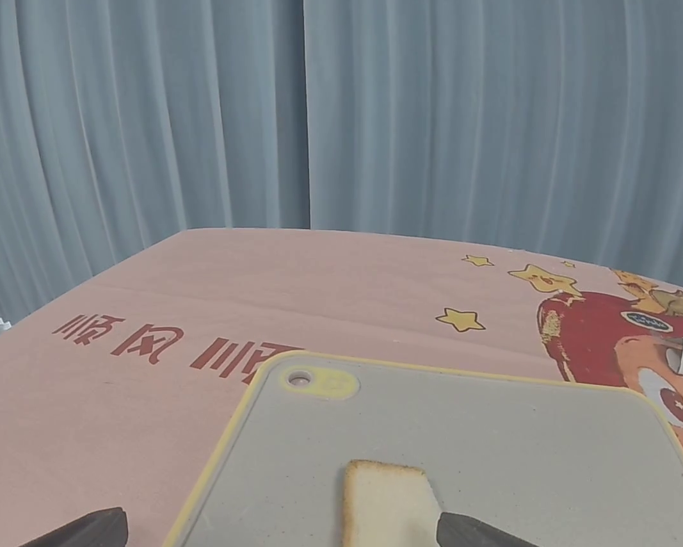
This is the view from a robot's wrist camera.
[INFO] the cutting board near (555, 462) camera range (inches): 5.1
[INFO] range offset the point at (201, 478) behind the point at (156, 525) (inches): 0.9
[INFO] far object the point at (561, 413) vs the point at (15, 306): point at (15, 306)
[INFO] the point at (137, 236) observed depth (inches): 46.3
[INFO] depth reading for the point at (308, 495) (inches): 4.4
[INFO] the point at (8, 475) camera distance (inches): 3.8
